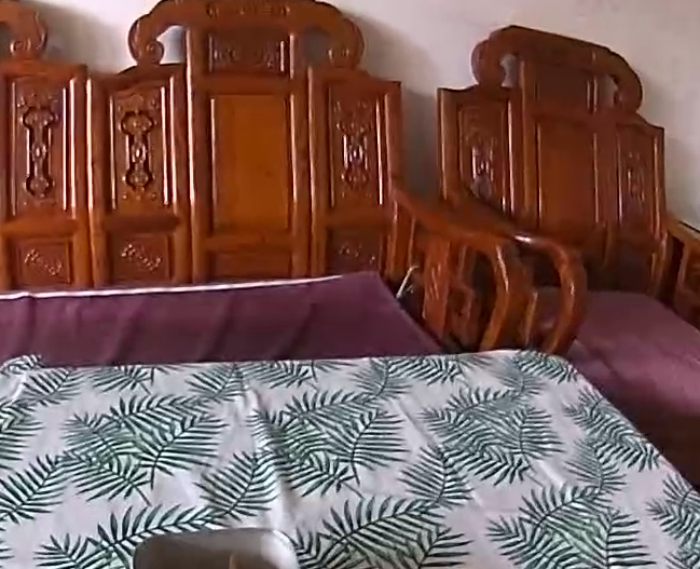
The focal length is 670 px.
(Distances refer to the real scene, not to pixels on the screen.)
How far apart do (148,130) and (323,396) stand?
850 mm

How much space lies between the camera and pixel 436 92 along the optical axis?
1.575m

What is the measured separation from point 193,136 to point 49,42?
0.400 m

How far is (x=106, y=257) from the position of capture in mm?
1370

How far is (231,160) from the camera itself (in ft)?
4.664

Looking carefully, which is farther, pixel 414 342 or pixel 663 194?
pixel 663 194

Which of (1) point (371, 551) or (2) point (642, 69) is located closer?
(1) point (371, 551)

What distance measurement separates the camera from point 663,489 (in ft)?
2.250

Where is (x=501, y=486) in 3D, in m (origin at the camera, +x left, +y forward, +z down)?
(-0.163, 0.657, 0.201)

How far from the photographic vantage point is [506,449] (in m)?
0.725

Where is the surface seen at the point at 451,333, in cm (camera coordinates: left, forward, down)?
(-18.8, 121.6, 8.5)

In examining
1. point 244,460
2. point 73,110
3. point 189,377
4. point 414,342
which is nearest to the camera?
point 244,460

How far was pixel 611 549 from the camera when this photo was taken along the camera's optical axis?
1.898ft

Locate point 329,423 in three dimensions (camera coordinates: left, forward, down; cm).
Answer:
(2.2, 73.0, 15.4)

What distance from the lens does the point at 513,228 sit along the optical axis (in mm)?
1248

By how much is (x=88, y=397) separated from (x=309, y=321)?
582 millimetres

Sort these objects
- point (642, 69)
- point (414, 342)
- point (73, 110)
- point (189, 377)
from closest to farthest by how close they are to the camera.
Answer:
point (189, 377) → point (414, 342) → point (73, 110) → point (642, 69)

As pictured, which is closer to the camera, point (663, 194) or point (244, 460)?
point (244, 460)

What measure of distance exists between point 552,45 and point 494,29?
155 mm

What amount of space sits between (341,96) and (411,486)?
1040 millimetres

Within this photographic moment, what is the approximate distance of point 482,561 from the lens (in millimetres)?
546

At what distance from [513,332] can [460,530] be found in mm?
504

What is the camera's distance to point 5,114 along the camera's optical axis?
127.5 cm
